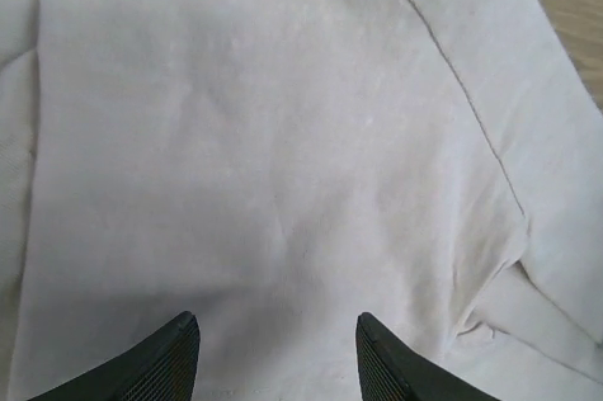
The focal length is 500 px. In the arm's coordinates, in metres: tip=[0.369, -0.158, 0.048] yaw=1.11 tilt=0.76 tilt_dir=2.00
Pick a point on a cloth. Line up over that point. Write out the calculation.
Cloth: at (287, 144)
Going straight down, the gripper lands at: (231, 291)
Offset right in the picture ≈ 0.022 m
Offset up in the picture ≈ 0.050 m
Picture right, in the arm's axes = (cos(yaw), sin(yaw)) = (cos(1.11), sin(1.11)) = (0.445, 0.896)
Picture up, in the arm's axes = (-sin(yaw), cos(yaw)) = (-0.896, 0.445)
Move = offset right × picture right + offset up × picture up = 0.022 × (0.445, 0.896) + 0.050 × (-0.896, 0.445) = (-0.035, 0.042) m
New position = tip + move = (0.369, -0.158) + (-0.035, 0.042) = (0.334, -0.116) m
Distance to move = √((-0.035)² + 0.042²) = 0.055 m
Lined up to begin with (within 0.02 m)? 0.055 ≥ 0.02, so no
